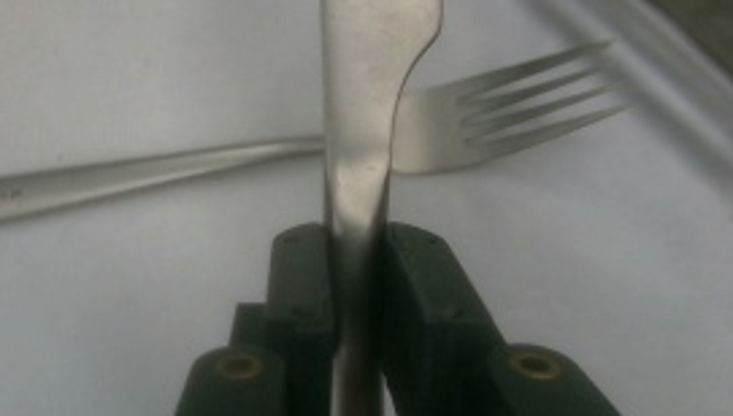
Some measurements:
Please report the distance between the lens and the table knife seen at column 366, row 68. Answer: 9 centimeters.
The fork seen at column 242, row 158 — depth? Answer: 16 centimeters.
Camera-to-spot at pixel column 407, row 112 range? Answer: 17 centimeters.
I'd like the distance from the camera to the spot at pixel column 631, row 401. Answer: 16 centimeters.
is the spot at pixel column 196, row 163 nearer to camera compared to the spot at pixel column 507, row 403
Reply YES or NO. Answer: NO.
